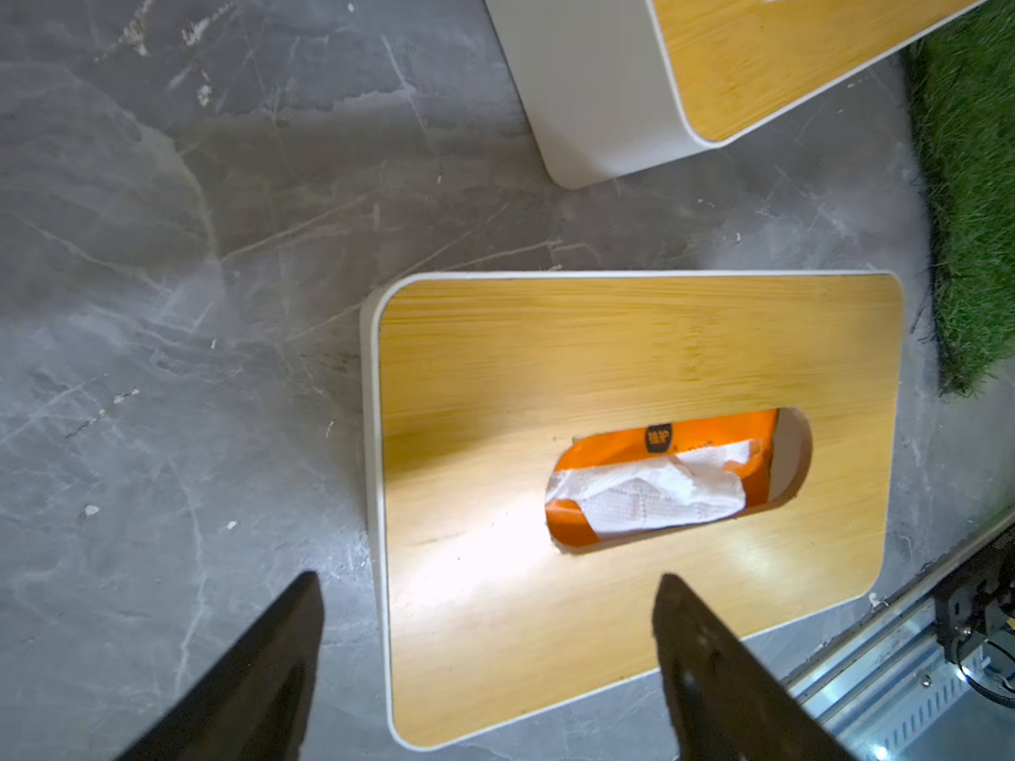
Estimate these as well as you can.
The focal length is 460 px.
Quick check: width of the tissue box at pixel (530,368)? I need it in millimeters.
126
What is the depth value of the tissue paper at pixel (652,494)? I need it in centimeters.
14.8
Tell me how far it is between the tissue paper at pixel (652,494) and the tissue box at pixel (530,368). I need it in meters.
0.060
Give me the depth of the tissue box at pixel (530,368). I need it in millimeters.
129
